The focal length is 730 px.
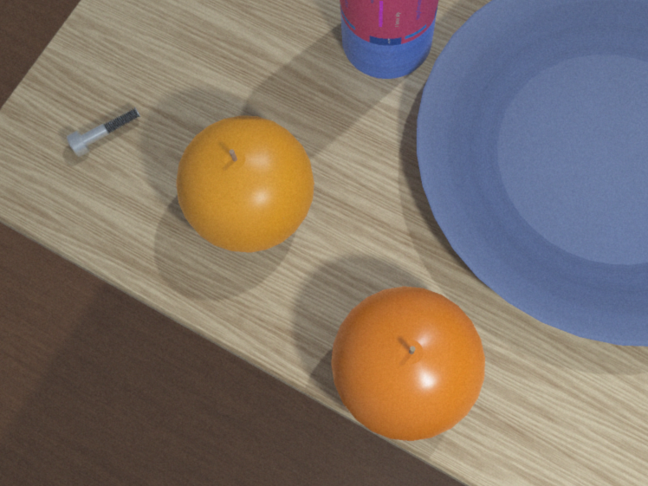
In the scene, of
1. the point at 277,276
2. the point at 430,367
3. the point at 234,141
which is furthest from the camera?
the point at 277,276

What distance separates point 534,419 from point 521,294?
0.234 ft

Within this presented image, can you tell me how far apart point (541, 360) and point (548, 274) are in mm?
50

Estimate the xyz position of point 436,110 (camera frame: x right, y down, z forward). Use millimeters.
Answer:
(69, -81, 447)

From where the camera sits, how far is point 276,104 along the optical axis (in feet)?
1.570

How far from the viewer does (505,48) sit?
0.466 meters

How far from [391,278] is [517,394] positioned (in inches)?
3.88

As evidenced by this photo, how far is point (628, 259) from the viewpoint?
0.431 metres

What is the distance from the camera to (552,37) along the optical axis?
1.545ft

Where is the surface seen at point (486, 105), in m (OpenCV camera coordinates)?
(0.103, -0.087, 0.461)

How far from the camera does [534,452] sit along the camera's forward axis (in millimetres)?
406

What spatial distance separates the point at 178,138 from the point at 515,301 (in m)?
0.235

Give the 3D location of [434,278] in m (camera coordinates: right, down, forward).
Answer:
(0.066, 0.021, 0.439)

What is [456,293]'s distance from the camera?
0.435 m

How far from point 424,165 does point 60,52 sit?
262 mm

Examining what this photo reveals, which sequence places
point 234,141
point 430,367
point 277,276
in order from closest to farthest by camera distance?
point 430,367
point 234,141
point 277,276

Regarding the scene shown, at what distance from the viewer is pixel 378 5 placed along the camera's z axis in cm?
40.5

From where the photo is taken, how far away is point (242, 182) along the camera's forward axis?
1.269 feet

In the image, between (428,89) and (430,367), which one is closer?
(430,367)

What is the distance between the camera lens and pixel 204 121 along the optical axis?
18.81 inches

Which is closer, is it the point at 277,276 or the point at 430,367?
the point at 430,367

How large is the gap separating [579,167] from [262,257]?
203mm
